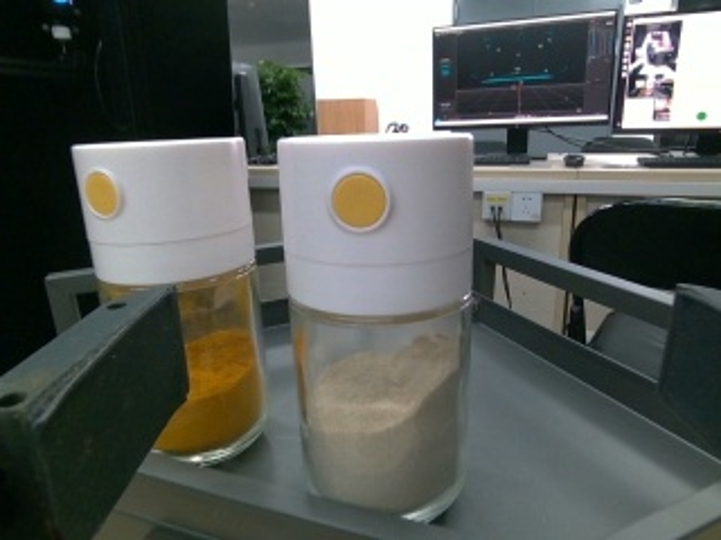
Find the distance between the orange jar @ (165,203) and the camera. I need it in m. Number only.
0.19
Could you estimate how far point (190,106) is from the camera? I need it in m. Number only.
1.46
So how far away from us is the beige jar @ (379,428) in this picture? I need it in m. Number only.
0.17
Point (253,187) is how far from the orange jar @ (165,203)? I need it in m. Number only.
1.58
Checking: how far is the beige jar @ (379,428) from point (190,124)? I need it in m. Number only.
1.47
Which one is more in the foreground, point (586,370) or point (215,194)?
point (215,194)
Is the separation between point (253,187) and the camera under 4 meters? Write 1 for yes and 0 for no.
1
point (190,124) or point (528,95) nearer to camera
point (190,124)
